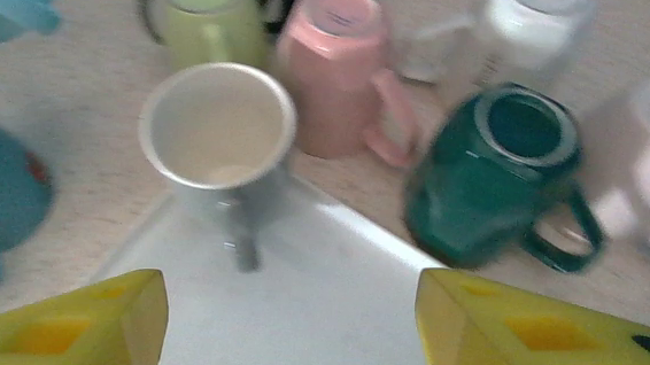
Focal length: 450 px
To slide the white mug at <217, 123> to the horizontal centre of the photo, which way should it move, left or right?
right
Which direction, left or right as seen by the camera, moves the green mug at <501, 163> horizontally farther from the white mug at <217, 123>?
right
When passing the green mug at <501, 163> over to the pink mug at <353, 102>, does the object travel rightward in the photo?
no
